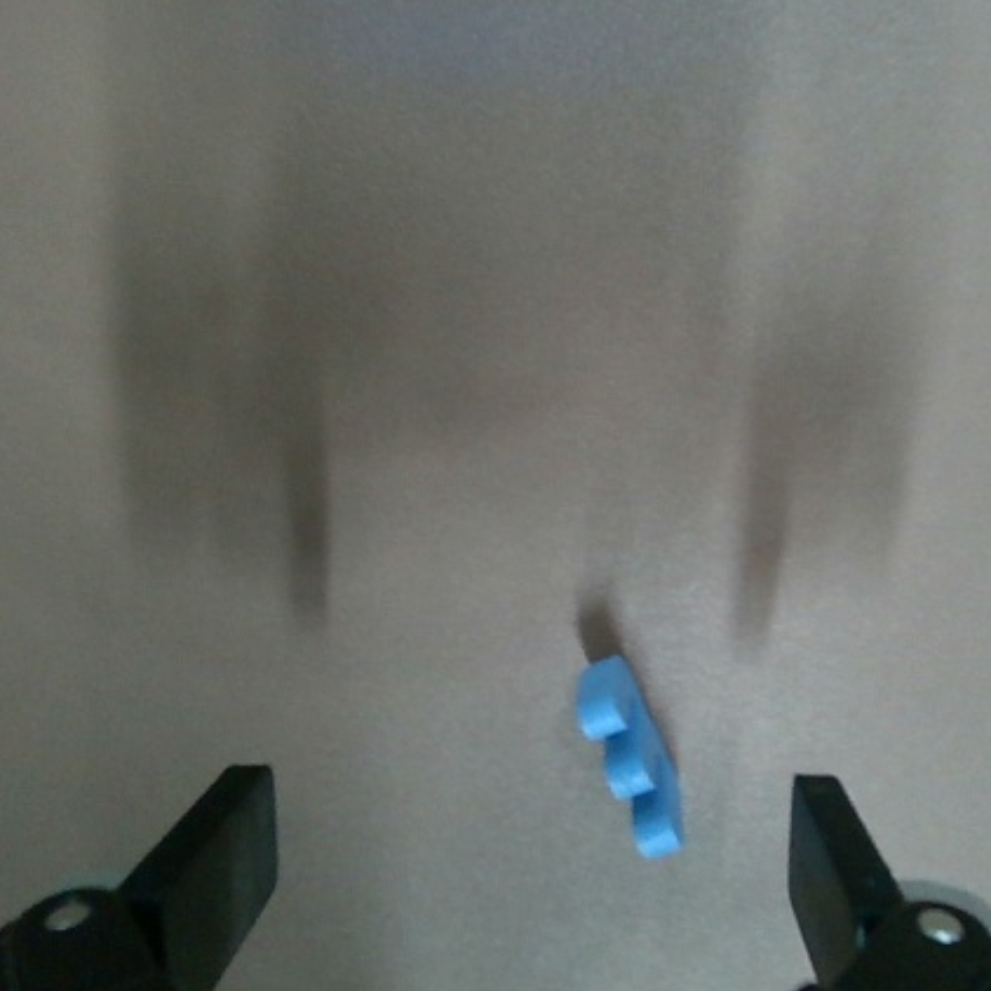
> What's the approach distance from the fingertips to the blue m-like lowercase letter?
1.2 centimeters
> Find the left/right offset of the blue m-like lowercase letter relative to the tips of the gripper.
1.7 centimeters right
